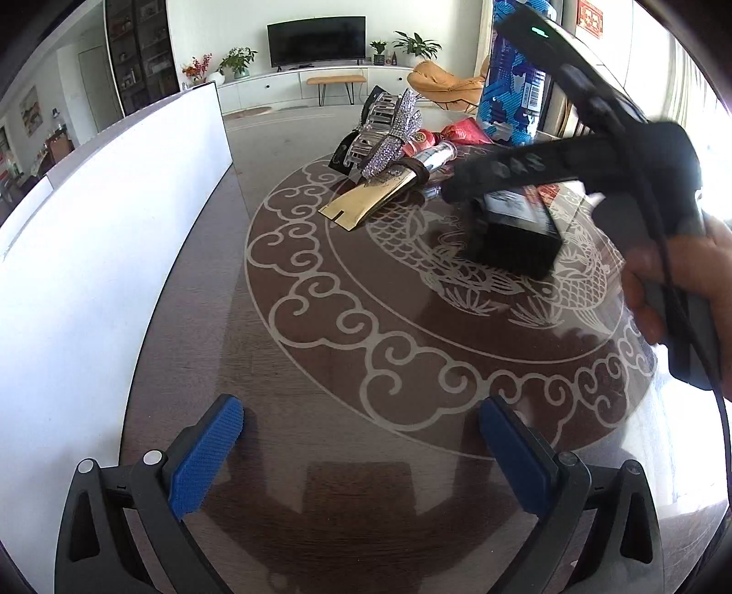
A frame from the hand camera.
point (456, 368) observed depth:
12.7 centimetres.
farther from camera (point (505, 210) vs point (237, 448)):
Point (505, 210).
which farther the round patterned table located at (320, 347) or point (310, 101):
Point (310, 101).
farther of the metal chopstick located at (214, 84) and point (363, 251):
Metal chopstick not found.
